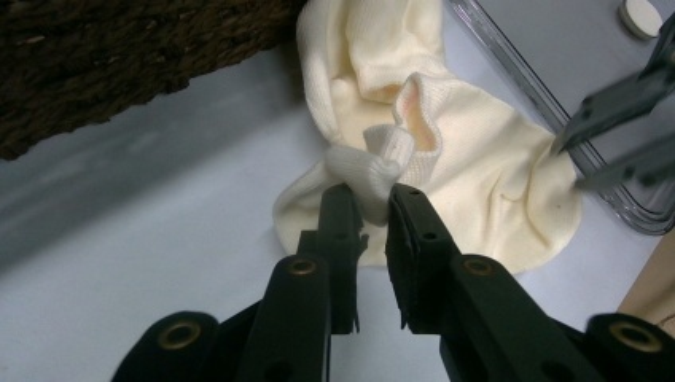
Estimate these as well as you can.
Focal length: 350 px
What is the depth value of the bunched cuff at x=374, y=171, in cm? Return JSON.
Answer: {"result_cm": 9.3}
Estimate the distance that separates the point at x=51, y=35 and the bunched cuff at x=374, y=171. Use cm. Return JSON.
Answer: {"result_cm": 8.7}
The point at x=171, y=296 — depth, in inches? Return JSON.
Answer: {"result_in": 4.3}
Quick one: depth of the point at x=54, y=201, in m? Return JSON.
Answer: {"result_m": 0.107}
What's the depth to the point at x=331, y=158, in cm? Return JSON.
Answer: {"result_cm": 9.9}
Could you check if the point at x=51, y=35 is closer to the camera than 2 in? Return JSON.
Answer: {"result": false}
